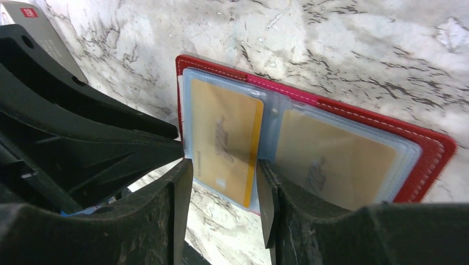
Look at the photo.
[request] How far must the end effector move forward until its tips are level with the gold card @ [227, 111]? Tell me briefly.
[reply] The approach depth from the fingertips to the gold card @ [227, 111] is about 2.4 centimeters.
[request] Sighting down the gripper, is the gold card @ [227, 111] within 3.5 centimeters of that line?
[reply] yes
